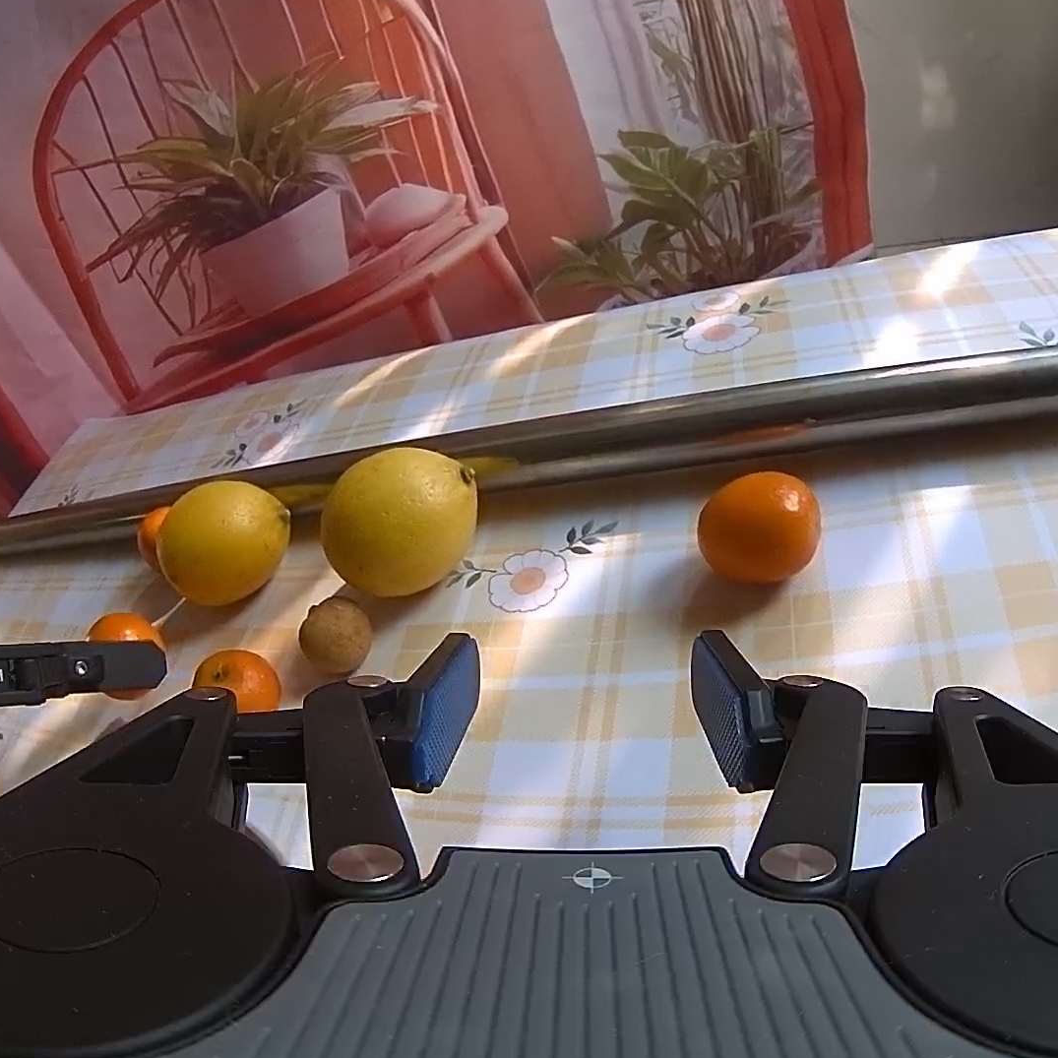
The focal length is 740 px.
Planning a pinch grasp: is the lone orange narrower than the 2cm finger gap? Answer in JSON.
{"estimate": false}
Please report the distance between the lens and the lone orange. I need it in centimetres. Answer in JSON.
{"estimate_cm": 22.0}
